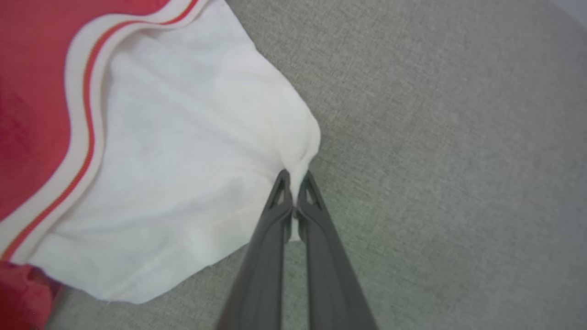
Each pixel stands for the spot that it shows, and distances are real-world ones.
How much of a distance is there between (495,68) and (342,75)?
0.342 ft

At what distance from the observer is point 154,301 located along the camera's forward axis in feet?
0.343

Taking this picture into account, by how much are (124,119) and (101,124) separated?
0.42 inches

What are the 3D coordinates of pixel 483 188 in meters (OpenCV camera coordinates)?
(0.113, 0.015, 0.130)

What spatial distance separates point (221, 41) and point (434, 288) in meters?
0.176

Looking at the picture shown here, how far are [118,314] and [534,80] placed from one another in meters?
0.280

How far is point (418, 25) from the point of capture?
0.423 feet

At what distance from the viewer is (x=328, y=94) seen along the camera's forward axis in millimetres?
117

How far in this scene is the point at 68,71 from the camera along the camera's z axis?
0.098 m

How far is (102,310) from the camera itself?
101mm

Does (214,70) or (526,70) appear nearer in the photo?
(214,70)

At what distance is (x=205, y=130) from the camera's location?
0.351 ft

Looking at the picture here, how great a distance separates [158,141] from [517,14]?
24.5 cm

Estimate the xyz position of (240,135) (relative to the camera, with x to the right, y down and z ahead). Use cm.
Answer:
(-2.6, -1.4, 10.8)

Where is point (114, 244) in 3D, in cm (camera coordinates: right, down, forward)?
(-8.5, 3.9, 10.3)

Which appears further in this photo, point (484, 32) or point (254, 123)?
point (484, 32)

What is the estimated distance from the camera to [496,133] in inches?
5.22

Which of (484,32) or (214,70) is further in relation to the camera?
(484,32)

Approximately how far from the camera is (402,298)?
0.397 ft

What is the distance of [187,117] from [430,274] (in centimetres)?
15.4

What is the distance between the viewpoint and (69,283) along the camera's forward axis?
0.326ft
